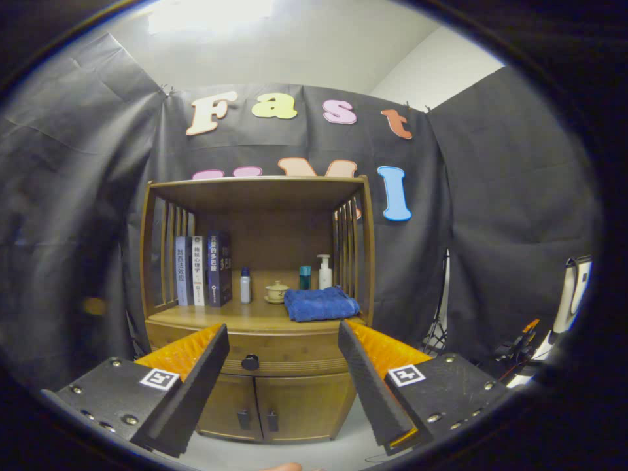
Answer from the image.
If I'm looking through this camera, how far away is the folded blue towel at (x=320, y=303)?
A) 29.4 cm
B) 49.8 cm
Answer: B)
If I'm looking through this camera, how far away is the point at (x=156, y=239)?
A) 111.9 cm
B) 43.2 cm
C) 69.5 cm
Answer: C)
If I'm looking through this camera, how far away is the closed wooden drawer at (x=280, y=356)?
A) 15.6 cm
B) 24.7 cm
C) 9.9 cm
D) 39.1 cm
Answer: D)
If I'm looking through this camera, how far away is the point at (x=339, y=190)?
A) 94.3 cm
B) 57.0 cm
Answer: B)
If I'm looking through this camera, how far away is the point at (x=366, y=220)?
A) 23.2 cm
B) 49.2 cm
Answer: B)
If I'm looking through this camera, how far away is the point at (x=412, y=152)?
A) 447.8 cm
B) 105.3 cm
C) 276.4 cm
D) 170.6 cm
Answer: B)
